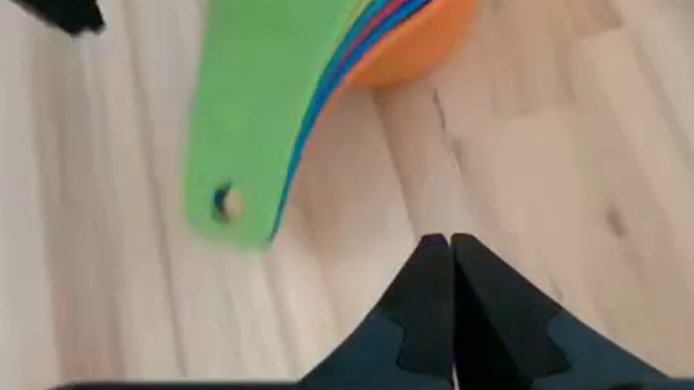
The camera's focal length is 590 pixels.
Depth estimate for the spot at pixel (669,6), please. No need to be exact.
19 cm

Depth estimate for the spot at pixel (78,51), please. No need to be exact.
26 cm

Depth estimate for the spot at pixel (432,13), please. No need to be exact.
17 cm

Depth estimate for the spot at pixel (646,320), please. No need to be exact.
18 cm

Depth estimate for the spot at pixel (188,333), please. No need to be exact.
22 cm

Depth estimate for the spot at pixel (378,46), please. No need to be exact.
17 cm

